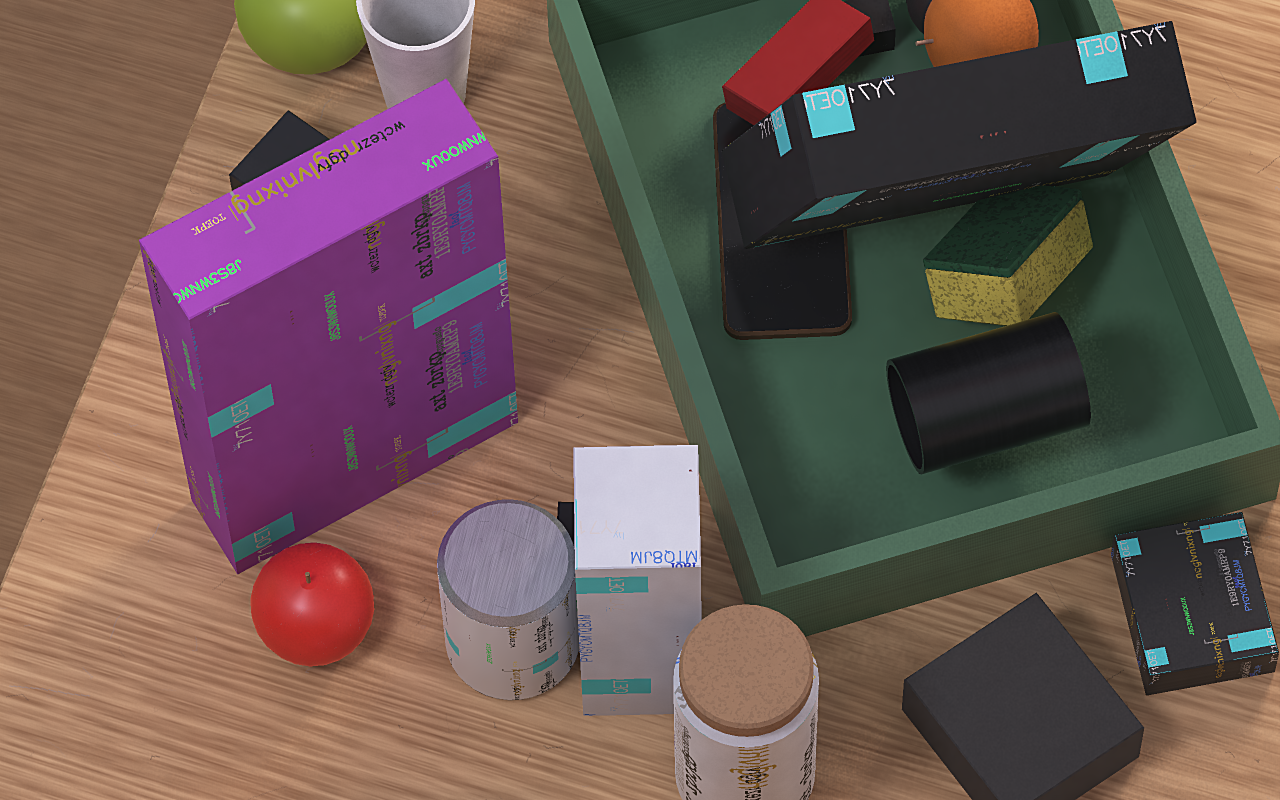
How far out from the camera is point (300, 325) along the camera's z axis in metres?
2.91

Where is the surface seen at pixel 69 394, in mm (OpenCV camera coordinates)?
(-418, -4, 4148)

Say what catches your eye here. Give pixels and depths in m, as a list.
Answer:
- sponge (1008,255): 3.112 m

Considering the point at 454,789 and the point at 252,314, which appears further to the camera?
the point at 454,789

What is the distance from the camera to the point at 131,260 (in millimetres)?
4195

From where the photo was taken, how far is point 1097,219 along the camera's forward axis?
10.531 feet

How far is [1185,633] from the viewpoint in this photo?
3.07 metres

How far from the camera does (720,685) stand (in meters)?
2.93

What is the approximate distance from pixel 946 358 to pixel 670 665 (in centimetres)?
22.8

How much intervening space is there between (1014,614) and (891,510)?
11.1cm

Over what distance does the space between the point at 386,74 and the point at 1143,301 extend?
17.52 inches

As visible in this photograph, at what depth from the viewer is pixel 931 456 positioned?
3.07 metres

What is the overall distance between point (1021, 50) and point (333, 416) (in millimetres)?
417

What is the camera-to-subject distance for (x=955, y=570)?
3.09m

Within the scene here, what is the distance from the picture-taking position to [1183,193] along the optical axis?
3135 millimetres

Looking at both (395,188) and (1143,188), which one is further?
(1143,188)

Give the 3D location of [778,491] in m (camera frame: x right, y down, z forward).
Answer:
(0.077, 0.051, 3.139)
